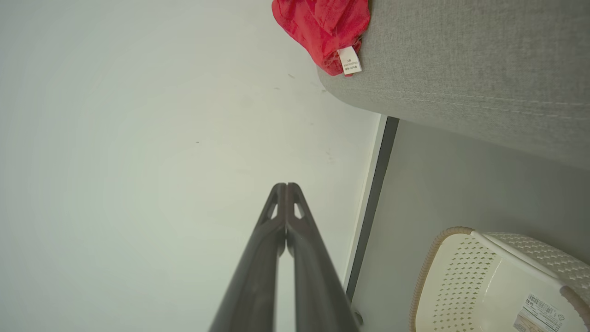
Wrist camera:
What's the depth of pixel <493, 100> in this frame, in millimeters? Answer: 137
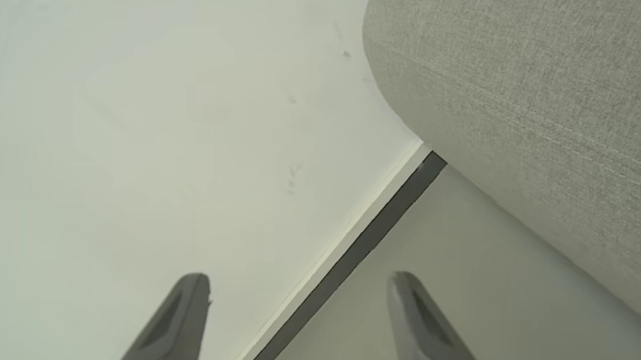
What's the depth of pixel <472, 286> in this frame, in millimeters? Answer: 606
